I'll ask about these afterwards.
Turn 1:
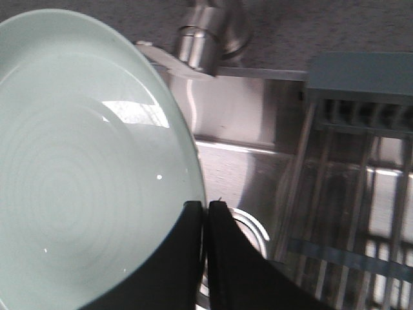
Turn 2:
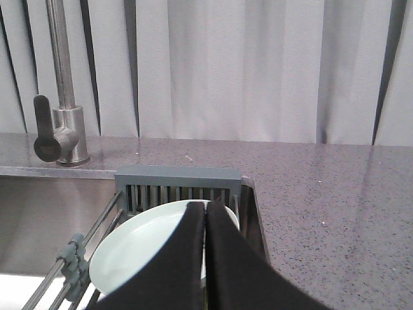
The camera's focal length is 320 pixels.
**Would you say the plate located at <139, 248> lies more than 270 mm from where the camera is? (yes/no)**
Yes

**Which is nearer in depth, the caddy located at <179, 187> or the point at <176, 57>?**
caddy located at <179, 187>

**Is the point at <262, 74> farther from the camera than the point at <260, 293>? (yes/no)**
Yes

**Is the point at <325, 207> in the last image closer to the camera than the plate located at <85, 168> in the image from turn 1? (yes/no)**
No

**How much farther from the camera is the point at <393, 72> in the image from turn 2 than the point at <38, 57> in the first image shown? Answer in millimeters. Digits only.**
416

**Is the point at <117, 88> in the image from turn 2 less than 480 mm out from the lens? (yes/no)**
No

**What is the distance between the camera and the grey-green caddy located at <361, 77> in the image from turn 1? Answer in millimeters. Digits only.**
255

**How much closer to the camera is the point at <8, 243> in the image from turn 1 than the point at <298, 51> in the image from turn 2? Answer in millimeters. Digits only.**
412

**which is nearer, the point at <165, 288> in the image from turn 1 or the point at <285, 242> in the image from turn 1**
point at <165, 288> in the image from turn 1

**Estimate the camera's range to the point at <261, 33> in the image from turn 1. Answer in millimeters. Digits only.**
306

